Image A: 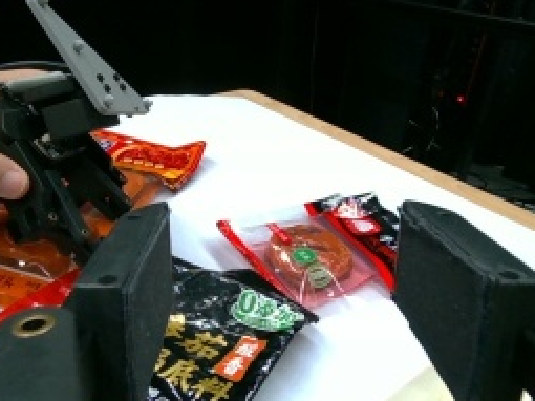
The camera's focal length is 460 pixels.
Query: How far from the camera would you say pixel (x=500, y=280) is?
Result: About 70 mm.
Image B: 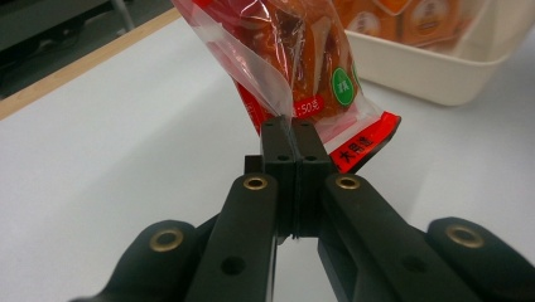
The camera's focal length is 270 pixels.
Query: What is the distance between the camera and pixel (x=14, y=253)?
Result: About 186 mm.
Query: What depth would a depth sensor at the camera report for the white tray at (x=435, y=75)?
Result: About 225 mm.
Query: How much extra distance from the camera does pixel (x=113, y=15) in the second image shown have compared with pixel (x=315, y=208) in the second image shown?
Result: About 1840 mm.
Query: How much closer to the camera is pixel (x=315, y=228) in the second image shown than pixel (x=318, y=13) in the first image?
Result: 1495 mm.
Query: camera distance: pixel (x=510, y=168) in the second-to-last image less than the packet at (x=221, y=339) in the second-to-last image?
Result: No.
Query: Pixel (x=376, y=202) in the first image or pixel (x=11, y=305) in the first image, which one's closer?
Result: Pixel (x=11, y=305) in the first image.
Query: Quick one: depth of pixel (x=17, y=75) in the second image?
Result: About 1526 mm.
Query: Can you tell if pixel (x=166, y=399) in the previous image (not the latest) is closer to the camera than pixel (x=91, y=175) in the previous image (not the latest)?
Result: Yes.
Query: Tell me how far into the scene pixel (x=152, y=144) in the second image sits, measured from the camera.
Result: About 242 mm.
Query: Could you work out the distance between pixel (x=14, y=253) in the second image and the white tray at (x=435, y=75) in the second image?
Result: About 341 mm.
